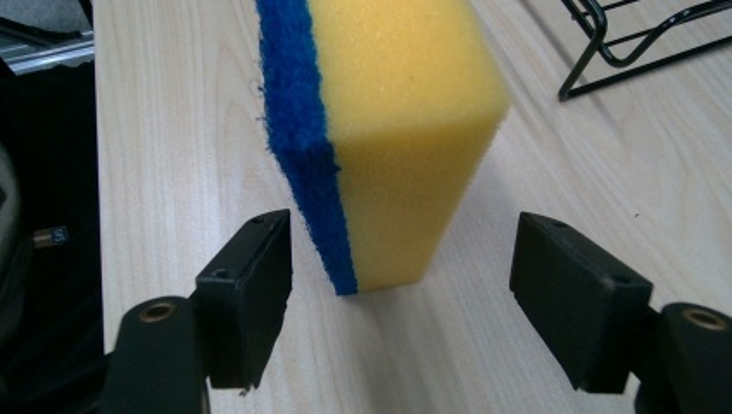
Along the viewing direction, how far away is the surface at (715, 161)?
16.7 centimetres.
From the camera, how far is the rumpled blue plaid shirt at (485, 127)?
I don't see any rumpled blue plaid shirt in this image.
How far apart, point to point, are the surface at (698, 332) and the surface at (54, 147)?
38.1 centimetres.
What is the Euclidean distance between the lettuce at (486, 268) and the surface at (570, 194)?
I can't spot any lettuce.
